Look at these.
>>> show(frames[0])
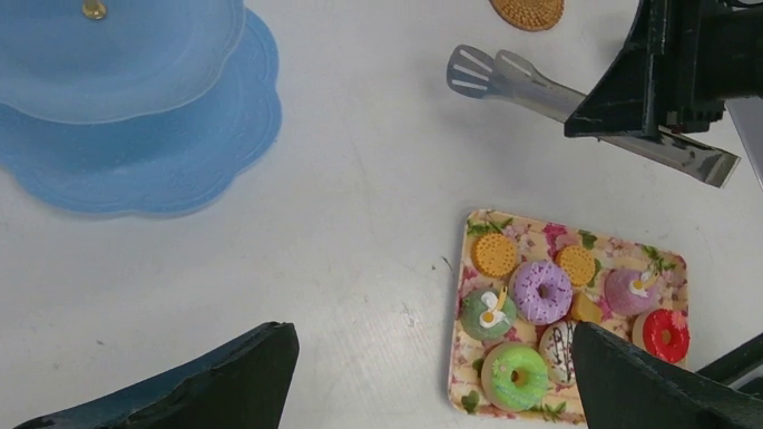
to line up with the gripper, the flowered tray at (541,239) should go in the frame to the left.
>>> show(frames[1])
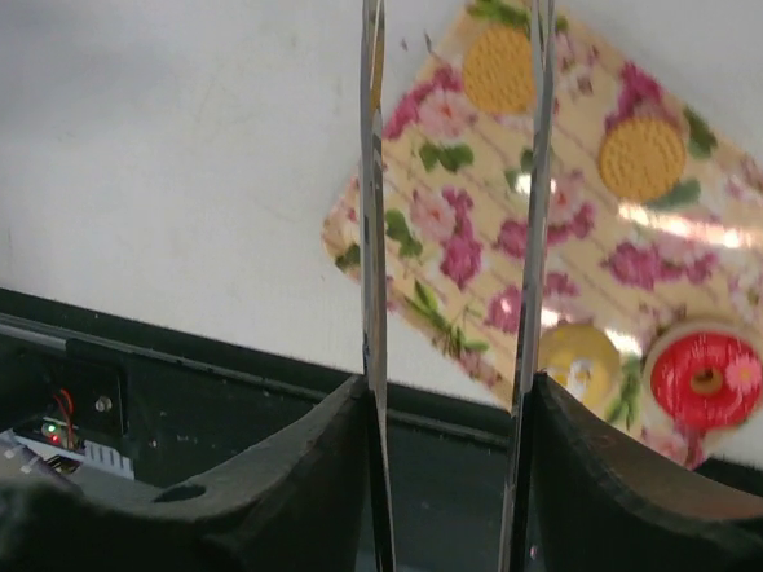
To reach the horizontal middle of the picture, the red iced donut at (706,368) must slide left.
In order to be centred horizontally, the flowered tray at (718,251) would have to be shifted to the left.
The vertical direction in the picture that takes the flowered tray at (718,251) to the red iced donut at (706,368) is down.
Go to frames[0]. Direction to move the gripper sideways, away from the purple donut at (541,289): left.
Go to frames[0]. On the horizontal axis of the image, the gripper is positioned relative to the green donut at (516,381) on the left.
